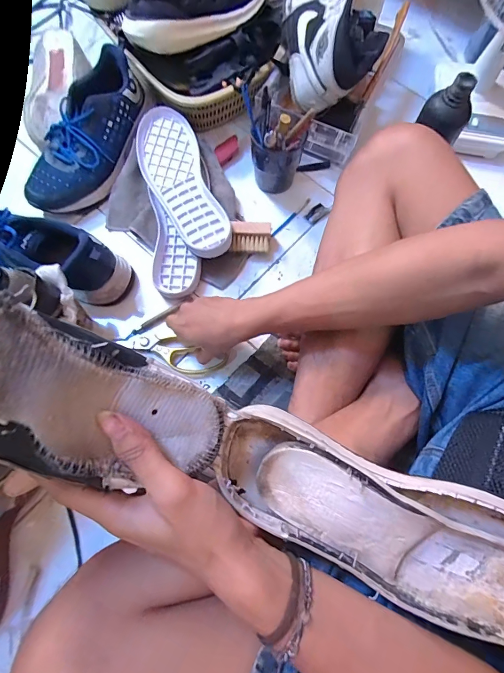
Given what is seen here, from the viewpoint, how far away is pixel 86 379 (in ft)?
0.665

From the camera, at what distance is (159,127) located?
613 mm

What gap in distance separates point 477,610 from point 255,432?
0.208 m

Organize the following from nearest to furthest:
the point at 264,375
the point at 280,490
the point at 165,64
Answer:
the point at 280,490, the point at 264,375, the point at 165,64

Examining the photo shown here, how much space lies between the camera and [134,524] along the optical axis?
0.230 metres

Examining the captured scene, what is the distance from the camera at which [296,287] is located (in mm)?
399

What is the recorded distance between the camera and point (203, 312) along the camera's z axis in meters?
0.469

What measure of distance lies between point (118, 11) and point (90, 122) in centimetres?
22.0

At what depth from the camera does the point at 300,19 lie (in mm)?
548

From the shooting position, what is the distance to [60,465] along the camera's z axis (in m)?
0.197

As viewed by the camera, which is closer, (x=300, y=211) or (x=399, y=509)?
(x=399, y=509)

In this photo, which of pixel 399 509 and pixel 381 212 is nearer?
pixel 399 509

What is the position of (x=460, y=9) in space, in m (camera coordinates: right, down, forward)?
(0.450, -0.705, 0.794)

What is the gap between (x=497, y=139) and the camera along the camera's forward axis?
2.082 ft

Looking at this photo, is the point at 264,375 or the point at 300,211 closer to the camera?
the point at 264,375

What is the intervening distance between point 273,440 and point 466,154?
0.679m

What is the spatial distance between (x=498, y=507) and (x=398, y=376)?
0.193 meters

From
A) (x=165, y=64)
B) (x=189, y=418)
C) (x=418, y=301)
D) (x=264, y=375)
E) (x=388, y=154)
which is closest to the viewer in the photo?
(x=189, y=418)

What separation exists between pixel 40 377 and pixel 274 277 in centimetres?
45.7

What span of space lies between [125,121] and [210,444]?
0.578 meters

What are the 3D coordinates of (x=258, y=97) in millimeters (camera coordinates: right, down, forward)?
(11, -377, 581)

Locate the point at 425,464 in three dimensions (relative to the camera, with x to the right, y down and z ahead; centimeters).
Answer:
(17.9, 13.2, 38.1)

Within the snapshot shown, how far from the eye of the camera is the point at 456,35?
76.5 cm
